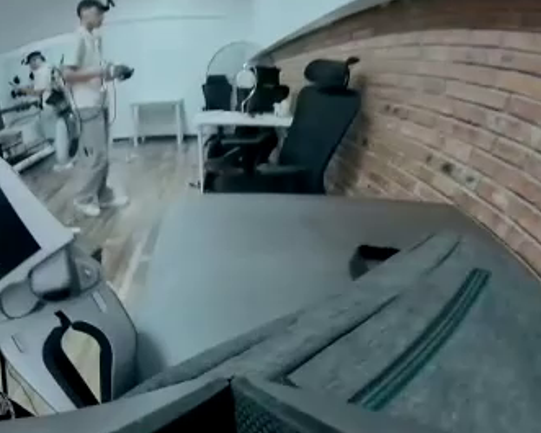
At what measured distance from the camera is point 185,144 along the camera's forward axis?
3.79m

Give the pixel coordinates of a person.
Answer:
(95, 84)

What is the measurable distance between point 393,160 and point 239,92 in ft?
4.23

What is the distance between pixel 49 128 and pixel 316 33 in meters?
3.75

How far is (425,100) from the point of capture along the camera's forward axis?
80.7 cm

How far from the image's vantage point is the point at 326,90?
1257mm

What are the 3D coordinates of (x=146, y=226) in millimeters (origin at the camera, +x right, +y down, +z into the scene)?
(-922, 55, 1697)

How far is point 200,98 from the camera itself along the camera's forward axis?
3817mm

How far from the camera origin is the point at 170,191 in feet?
7.34

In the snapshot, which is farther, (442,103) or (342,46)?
(342,46)

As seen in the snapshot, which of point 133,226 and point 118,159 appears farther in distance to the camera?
point 118,159

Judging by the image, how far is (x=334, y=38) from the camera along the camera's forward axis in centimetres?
141.9

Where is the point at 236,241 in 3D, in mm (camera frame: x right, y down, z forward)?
(-54, 39, 391)

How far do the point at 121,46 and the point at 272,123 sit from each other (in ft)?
11.70

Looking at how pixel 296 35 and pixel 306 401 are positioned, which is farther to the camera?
pixel 296 35

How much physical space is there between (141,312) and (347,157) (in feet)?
4.27

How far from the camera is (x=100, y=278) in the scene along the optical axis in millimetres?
133

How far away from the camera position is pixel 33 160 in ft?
8.74
